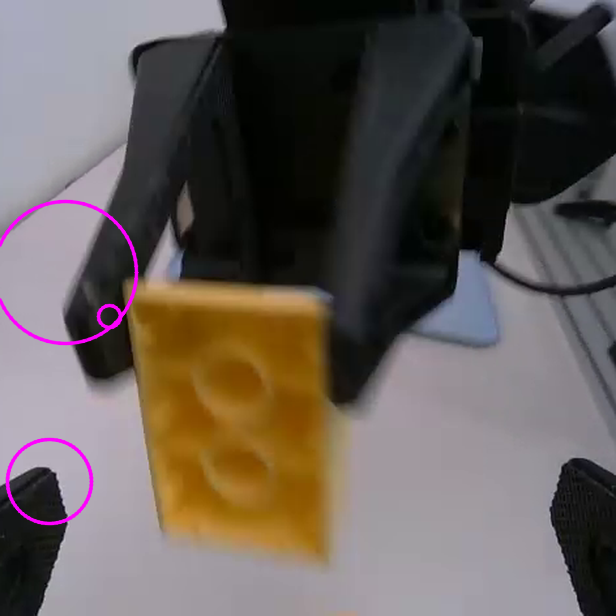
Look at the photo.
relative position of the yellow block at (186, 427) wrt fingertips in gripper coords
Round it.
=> For the jaws to reach the yellow block at (186, 427), they need to travel 2 cm to the left, 2 cm up and 1 cm back.
